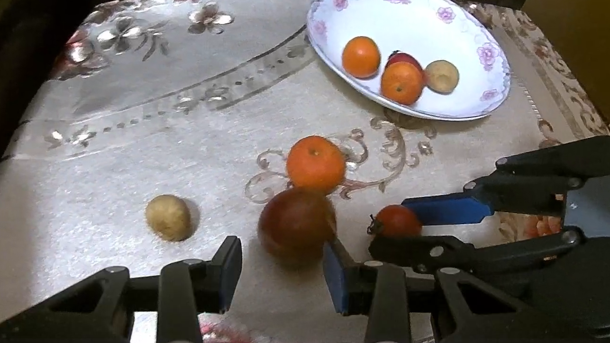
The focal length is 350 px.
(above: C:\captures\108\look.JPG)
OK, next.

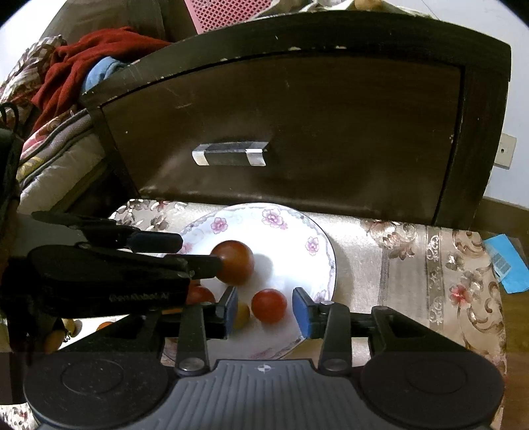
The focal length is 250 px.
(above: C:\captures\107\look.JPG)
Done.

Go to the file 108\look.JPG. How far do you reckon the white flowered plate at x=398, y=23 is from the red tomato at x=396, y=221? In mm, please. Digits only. 215
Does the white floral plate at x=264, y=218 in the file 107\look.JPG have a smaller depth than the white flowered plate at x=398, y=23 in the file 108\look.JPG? Yes
